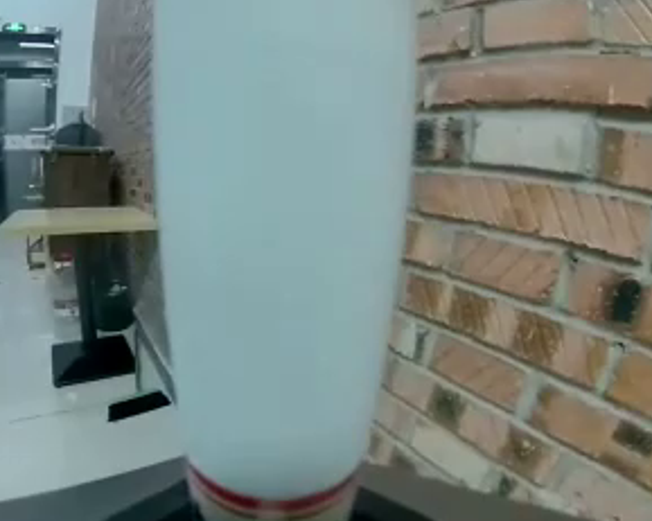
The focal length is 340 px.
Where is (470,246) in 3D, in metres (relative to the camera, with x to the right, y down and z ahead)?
(0.150, -0.015, 0.347)

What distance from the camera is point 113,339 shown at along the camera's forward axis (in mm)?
1529

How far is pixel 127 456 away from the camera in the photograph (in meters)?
0.885

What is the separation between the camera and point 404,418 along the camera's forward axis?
0.416m

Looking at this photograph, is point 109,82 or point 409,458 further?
point 109,82

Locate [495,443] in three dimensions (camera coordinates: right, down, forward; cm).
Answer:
(18.6, 19.1, 32.6)

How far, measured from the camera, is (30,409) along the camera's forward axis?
93.7 cm

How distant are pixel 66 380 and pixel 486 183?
159.9cm

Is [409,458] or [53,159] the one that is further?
[53,159]

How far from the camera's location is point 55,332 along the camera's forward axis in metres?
1.450

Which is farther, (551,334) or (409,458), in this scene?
(409,458)

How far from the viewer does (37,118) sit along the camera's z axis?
3.687 metres

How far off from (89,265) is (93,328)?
30.1 cm

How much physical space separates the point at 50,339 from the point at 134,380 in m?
0.667

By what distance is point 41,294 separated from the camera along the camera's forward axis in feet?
6.425

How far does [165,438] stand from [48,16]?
5964 millimetres

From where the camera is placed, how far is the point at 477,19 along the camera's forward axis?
0.309m

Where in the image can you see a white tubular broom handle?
(280,159)
